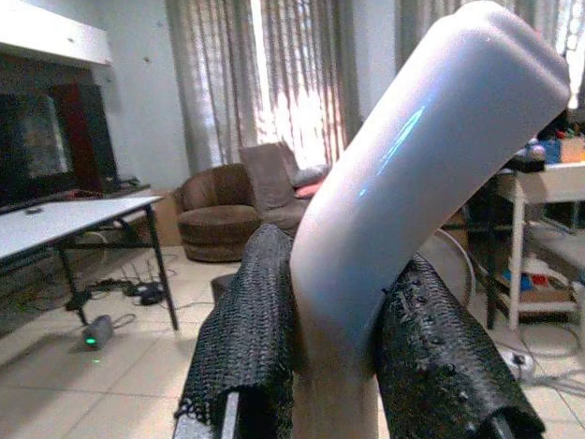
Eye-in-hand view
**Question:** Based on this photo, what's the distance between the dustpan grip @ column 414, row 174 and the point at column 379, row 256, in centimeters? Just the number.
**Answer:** 1.6

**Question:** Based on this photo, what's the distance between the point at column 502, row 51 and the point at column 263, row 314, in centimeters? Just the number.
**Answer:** 5.9

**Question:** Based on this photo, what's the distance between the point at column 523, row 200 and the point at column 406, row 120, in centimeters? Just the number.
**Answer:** 141.7

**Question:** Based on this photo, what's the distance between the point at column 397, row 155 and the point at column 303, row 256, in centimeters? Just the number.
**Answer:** 2.6

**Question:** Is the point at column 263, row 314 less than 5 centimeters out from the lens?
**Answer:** no

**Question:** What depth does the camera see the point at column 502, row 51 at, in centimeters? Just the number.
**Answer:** 6.3

